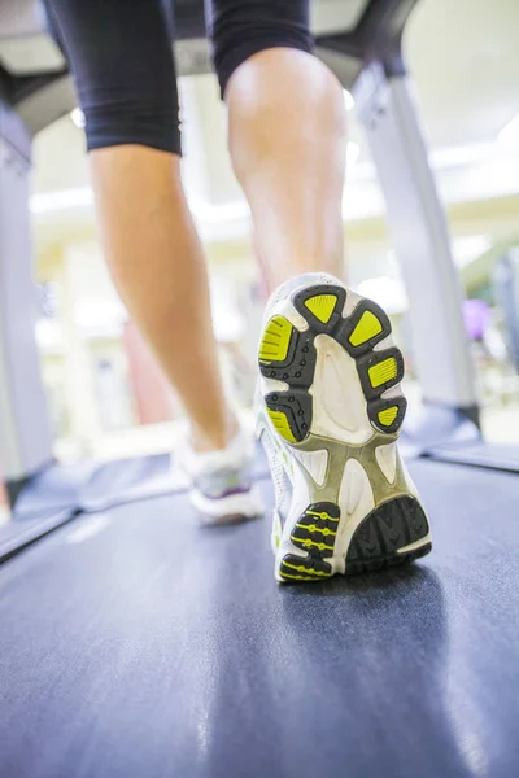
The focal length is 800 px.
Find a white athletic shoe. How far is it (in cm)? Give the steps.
Location: (335, 435)
Opposite edges: (314, 274), (350, 572)
Span in the image = √((350 − 314)² + (572 − 274)²) = 300 px
Real span ≈ 23.7 cm
Depth = focal length × real span ÷ span in the image = 800 × 23.7 ÷ 300 = 63.2 cm
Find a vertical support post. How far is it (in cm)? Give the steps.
Location: (418, 239)
Opposite edges: (376, 62), (475, 420)
Span in the image = √((475 − 376)² + (420 − 62)²) = 371 px
Real span ≈ 72.0 cm
Depth = focal length × real span ÷ span in the image = 800 × 72.0 ÷ 371 = 155.3 cm
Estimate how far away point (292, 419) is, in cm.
62.1
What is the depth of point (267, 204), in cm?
69.9
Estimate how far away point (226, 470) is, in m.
0.960
